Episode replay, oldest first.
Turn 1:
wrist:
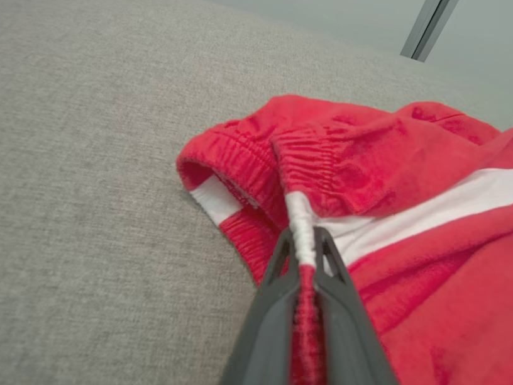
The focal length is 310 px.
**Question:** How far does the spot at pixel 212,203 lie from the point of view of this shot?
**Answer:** roughly 141 millimetres

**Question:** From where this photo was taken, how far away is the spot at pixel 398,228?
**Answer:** roughly 133 millimetres

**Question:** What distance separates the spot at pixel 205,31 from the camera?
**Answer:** roughly 275 millimetres

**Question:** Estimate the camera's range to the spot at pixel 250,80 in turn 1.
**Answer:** roughly 224 millimetres

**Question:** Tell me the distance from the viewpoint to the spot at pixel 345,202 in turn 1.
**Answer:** roughly 121 millimetres

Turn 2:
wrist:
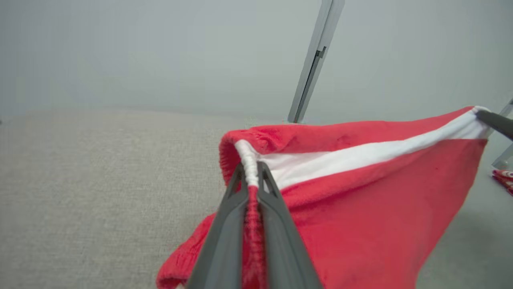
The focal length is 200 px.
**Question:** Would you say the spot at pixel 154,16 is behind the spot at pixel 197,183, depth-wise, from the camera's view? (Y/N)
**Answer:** Y

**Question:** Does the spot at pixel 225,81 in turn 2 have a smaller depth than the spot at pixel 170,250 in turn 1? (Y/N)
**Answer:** N

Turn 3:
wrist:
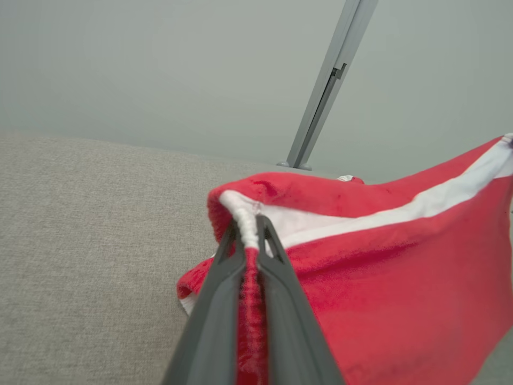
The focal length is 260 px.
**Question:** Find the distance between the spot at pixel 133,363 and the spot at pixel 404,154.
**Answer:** roughly 850 millimetres

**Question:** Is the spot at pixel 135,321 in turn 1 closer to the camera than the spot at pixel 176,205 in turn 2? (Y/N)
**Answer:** Y

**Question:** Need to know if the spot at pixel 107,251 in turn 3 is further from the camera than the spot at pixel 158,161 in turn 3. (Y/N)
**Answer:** N

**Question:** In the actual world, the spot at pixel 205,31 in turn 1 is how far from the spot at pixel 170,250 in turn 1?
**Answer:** roughly 214 millimetres

